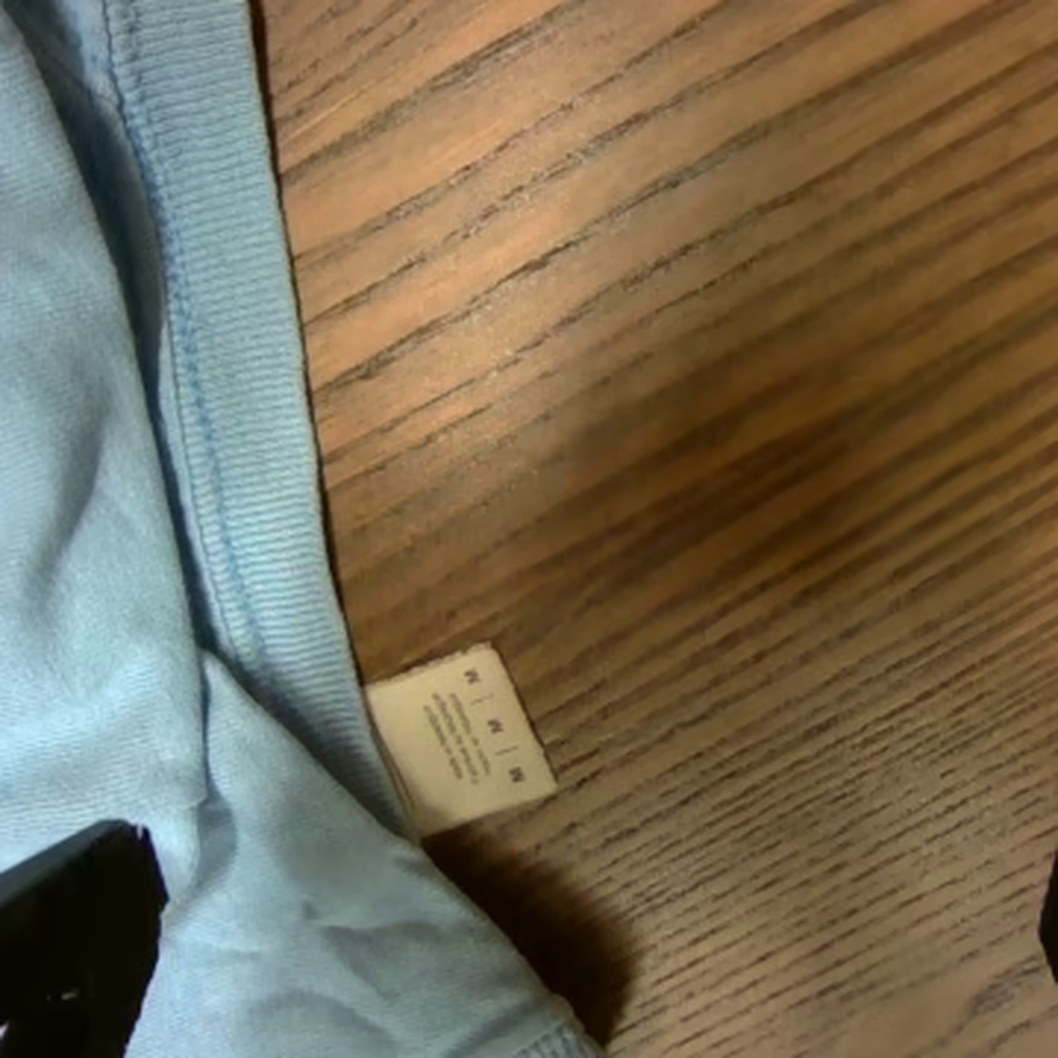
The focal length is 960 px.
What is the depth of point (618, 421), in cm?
13.9
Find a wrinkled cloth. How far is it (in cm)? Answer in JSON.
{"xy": [7, 621], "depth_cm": 13.2}
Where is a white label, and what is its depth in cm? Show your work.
Location: (465, 750)
Endpoints: (431, 666), (487, 811)
Apparent size = √((487 − 431)² + (811 − 666)²) = 155 px
Physical size ≈ 2.5 cm
Depth = focal length × physical size / apparent size = 960 × 2.5 / 155 = 15.5 cm
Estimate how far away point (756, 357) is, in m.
0.136
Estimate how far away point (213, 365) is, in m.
0.136
